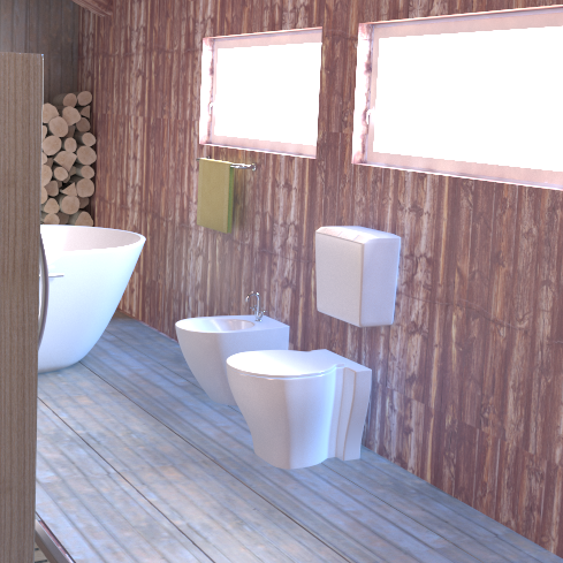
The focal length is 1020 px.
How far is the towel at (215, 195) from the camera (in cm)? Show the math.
Edge pixels: (216, 160), (213, 229)
Actual size ≈ 36.3 cm
Apparent size = sqrt((216 - 213)^2 + (229 - 160)^2) = 69 px
Distance = focal length * actual size / apparent size = 1020 * 36.3 / 69 = 536.6 cm
